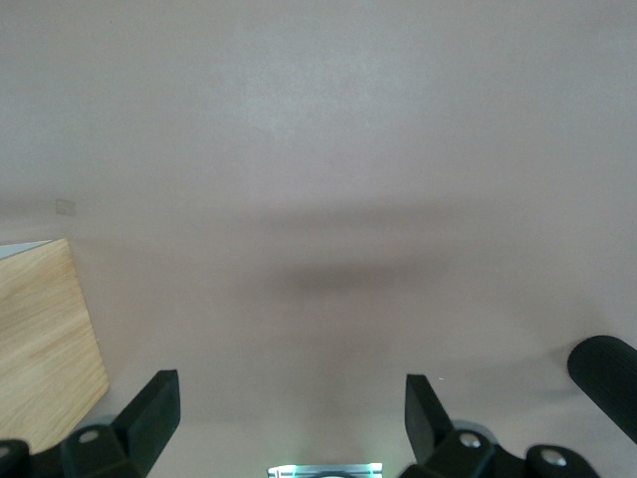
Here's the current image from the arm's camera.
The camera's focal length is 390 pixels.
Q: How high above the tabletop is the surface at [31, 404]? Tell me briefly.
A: Its height is 13.9 cm.
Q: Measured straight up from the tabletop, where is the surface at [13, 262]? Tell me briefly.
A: Its height is 10.6 cm.
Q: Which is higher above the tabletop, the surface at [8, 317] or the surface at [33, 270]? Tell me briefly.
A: The surface at [8, 317] is higher.
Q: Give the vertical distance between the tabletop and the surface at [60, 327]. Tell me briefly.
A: Its height is 6.1 cm.
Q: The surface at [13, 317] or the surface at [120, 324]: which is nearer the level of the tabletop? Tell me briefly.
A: The surface at [120, 324] is lower.
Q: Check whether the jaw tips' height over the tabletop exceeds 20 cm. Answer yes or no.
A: Yes.
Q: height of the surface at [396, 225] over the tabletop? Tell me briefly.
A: It's 0.0 cm up.
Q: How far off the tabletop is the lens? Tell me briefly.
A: The camera is at 53.7 cm.
